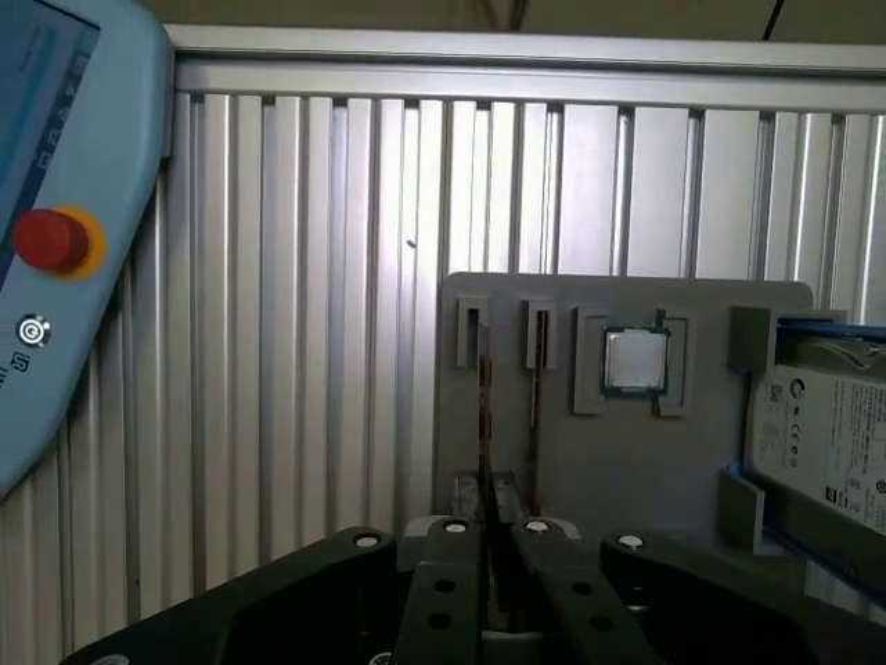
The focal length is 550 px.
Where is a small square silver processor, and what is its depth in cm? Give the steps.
Position in the image: (634, 349)
Opposite edges: (636, 329), (636, 391)
Apparent size = 391 − 329 = 62 px
Physical size ≈ 3.4 cm
Depth = focal length × physical size / apparent size = 550 × 3.4 / 62 = 30.2 cm
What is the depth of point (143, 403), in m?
0.316
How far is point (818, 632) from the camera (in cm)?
7.9
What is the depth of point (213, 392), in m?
0.315
